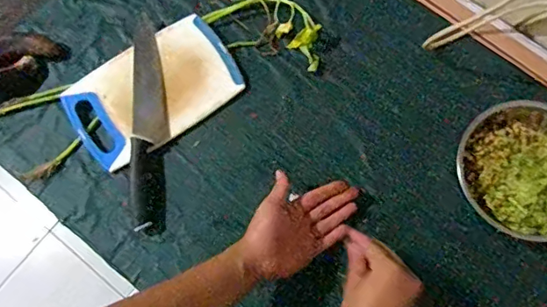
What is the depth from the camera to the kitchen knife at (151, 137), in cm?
70.8
